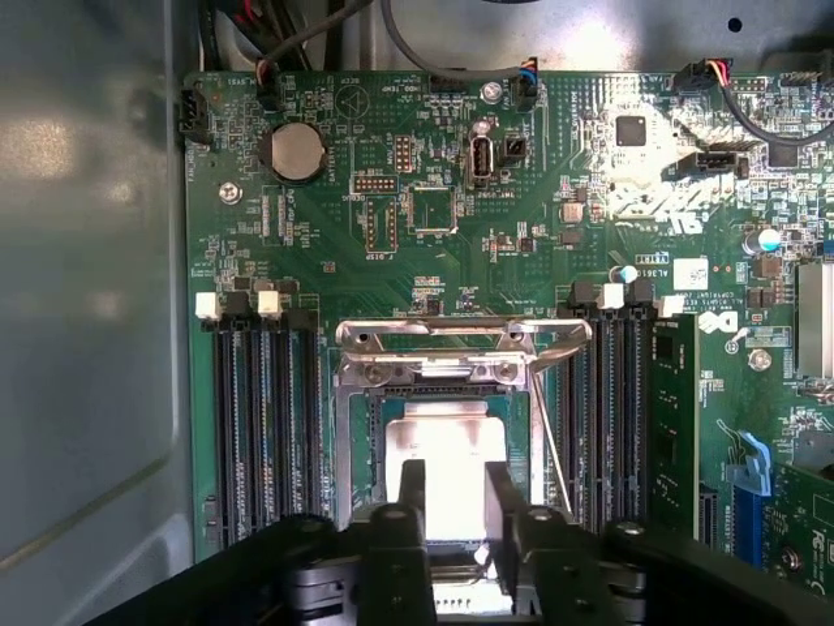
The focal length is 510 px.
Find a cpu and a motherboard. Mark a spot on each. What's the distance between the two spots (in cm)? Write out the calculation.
Cpu: pixel (451, 437), depth ≈ 17.9 cm
Motherboard: pixel (430, 196), depth ≈ 18.7 cm
Difference across the image ≈ 8.6 cm
Depth difference = 18.7 - 17.9 = 0.8 cm
Straight-line distance = sqrt(difference across the image^2 + depth difference^2) = sqrt(8.6^2 + 0.8^2) = 8.6 cm
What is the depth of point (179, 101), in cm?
18.0
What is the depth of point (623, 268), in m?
0.188
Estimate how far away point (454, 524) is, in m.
0.181
